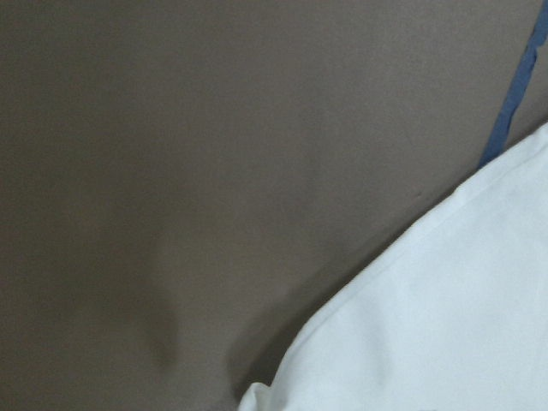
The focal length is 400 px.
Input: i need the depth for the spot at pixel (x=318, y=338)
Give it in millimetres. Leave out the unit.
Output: 165
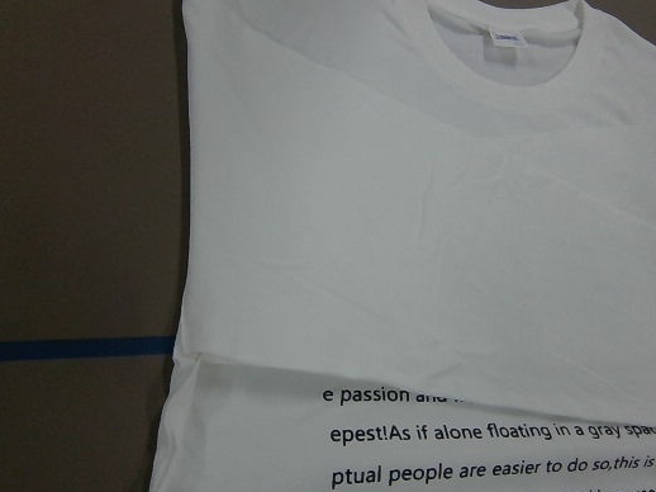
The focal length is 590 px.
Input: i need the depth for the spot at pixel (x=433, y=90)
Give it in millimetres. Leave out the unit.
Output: 436
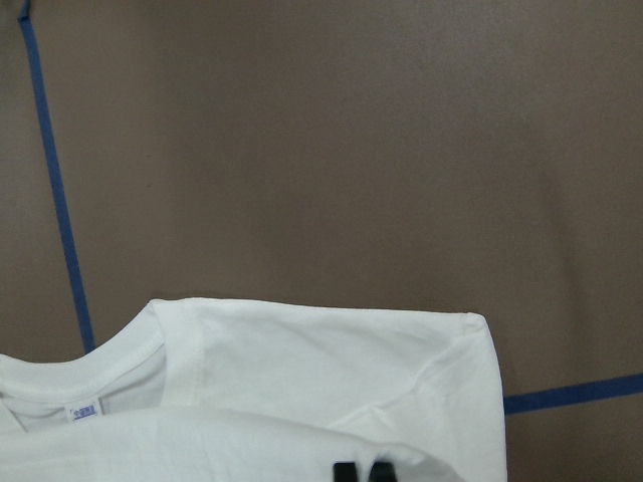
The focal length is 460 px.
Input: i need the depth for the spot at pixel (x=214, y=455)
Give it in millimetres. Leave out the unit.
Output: 221
